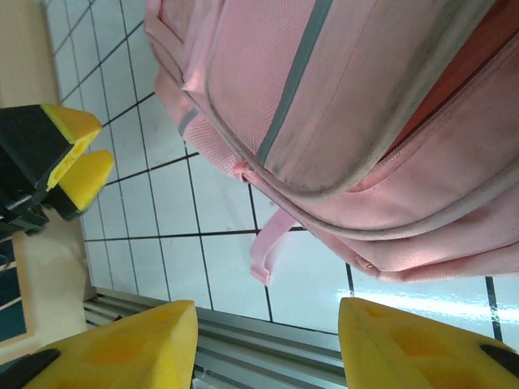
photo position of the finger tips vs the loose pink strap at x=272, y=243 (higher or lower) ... Lower.
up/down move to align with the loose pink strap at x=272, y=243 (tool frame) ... 11.3 centimetres down.
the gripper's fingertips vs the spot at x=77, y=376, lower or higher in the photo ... Higher.
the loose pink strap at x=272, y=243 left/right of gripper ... Right.
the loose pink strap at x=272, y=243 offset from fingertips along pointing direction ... 20.2 centimetres.
